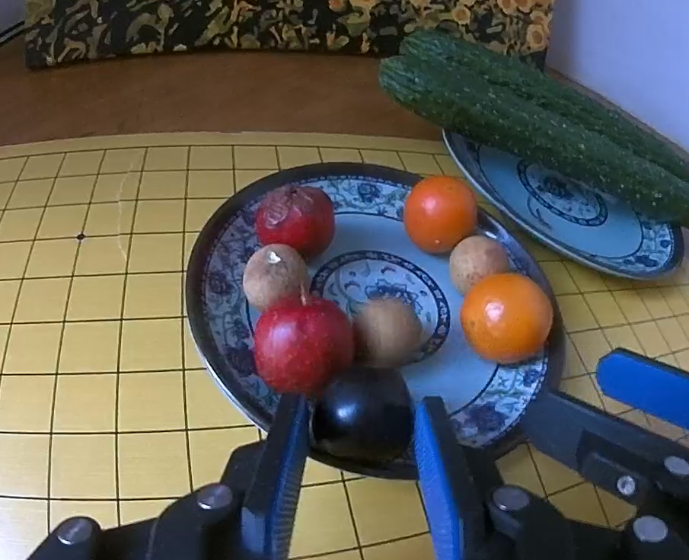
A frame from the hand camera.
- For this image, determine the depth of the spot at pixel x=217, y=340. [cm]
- 14.8 centimeters
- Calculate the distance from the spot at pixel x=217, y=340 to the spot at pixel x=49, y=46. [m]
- 0.297 meters
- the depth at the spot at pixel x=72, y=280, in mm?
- 164 millimeters
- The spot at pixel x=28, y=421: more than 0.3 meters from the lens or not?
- no
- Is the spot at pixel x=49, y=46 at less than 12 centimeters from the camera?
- no
